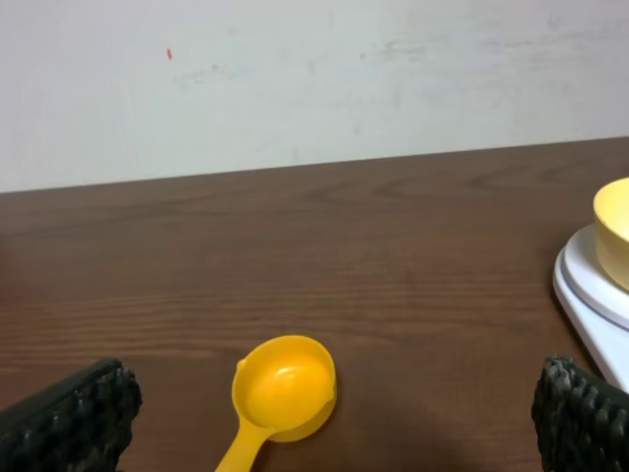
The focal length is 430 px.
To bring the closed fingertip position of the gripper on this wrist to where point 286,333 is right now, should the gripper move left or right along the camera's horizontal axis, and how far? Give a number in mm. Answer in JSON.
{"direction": "left", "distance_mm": 27}

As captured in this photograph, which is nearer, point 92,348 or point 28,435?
point 28,435

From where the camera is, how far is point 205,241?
0.469 m

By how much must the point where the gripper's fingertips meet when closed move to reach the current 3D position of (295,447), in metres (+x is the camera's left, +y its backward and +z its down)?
(0.016, -0.160, 0.093)

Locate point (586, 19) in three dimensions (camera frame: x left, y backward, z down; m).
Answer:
(-0.341, -0.508, -0.272)

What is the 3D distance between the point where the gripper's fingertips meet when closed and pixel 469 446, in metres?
0.191

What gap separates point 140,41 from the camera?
54.3 cm

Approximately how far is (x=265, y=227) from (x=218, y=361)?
0.618 ft

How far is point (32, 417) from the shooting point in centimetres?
6.7

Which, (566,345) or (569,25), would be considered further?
(569,25)

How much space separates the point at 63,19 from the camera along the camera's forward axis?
1.750 ft

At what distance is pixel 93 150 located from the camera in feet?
2.034

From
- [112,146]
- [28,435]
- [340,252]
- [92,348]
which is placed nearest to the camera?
[28,435]

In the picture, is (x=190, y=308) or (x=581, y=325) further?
(x=190, y=308)

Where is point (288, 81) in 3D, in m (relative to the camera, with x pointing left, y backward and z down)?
(0.033, -0.561, -0.202)

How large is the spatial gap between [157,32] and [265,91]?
146mm

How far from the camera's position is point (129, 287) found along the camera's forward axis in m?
0.415

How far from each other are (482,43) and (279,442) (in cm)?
51.4

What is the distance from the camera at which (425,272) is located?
37.9 centimetres

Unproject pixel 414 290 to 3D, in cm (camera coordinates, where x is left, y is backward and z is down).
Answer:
(-8.6, -36.0, 4.6)

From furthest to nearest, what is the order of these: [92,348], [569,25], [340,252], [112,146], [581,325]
[112,146], [569,25], [340,252], [92,348], [581,325]

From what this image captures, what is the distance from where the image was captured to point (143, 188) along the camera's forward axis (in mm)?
609

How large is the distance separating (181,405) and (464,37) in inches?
20.29

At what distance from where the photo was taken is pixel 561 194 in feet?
1.517

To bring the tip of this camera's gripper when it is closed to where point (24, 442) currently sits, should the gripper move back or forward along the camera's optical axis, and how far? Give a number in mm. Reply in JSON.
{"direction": "back", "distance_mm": 30}

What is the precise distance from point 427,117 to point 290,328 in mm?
379

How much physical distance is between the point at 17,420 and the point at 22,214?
24.44 inches
